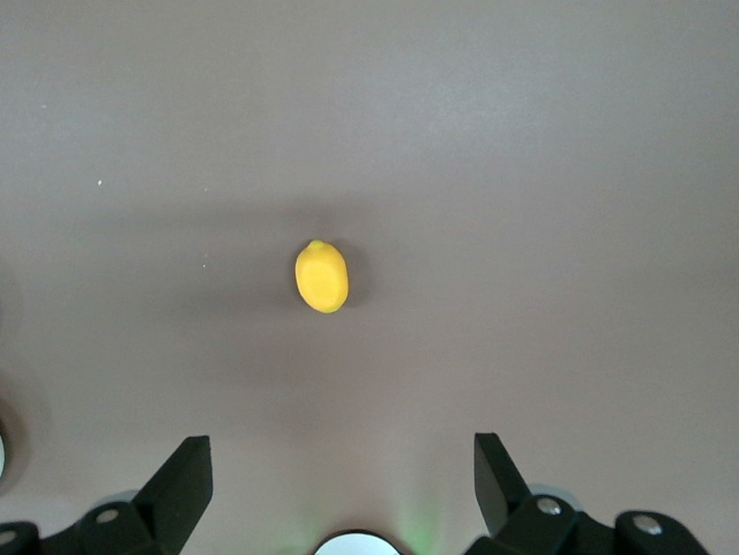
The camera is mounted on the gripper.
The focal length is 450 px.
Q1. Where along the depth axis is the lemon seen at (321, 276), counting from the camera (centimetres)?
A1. approximately 52.3 cm

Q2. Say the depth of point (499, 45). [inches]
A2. approximately 19.6 in

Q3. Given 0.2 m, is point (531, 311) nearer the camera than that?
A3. no

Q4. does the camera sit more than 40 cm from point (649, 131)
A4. yes

